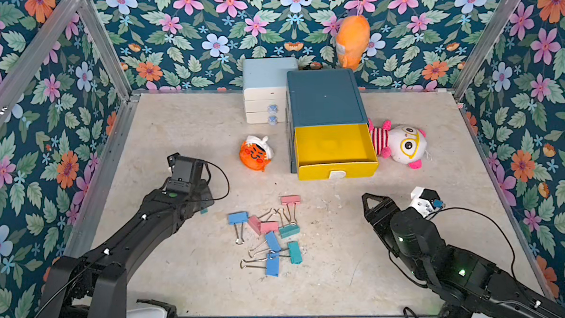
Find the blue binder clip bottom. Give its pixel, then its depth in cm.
(272, 260), 84.5 cm
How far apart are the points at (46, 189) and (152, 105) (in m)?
0.43
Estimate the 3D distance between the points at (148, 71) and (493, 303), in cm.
111.9
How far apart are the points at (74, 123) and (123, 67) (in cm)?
27.8
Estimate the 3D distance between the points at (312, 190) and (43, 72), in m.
0.76
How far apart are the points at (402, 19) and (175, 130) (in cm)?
78.5
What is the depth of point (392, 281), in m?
0.84
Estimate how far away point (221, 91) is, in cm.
126.4
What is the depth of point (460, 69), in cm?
119.6
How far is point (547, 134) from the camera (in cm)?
87.5
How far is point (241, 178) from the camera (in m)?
1.01
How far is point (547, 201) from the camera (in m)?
0.88
